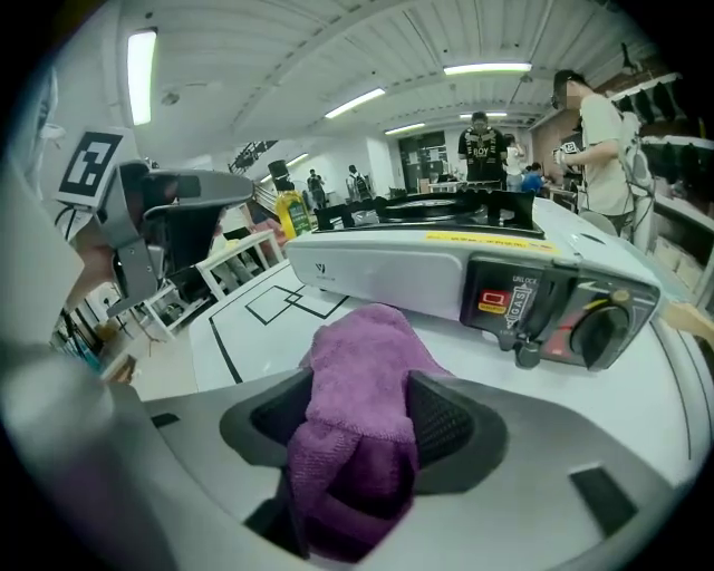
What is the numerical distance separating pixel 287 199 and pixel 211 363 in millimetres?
286

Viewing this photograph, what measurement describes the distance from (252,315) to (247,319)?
11 millimetres

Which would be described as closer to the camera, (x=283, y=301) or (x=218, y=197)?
(x=218, y=197)

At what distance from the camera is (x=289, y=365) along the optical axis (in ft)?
0.516

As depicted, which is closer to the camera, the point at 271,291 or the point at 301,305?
the point at 301,305

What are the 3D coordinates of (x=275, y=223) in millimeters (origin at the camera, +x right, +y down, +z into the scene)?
(-1833, -1368, 3246)

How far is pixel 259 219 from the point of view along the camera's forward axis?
4.158m

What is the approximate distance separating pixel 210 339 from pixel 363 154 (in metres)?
5.632

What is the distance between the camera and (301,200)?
287mm

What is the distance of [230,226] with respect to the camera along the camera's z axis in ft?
7.949

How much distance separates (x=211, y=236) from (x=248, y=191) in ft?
0.208

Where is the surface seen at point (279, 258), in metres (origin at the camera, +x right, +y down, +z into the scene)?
(-0.933, -0.338, 1.807)

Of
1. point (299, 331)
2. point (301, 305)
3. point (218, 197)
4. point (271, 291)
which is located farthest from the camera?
point (271, 291)

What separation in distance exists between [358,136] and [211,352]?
576.8 cm

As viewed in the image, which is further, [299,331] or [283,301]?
[283,301]

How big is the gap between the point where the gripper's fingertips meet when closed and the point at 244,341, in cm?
17.5

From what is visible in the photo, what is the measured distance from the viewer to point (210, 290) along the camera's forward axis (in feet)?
5.916

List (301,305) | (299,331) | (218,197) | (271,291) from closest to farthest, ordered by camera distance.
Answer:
1. (218,197)
2. (299,331)
3. (301,305)
4. (271,291)

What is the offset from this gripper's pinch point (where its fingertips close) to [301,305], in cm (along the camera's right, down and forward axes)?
(-8.0, -2.7, 13.3)

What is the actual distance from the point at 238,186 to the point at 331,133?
5.750 metres

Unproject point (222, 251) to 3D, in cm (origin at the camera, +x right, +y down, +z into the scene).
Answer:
(-145.6, -38.1, 146.4)

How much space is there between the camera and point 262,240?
1591 mm

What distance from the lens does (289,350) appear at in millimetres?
173

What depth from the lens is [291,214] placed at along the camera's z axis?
0.282m

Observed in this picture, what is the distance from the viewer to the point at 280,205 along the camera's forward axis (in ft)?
0.892
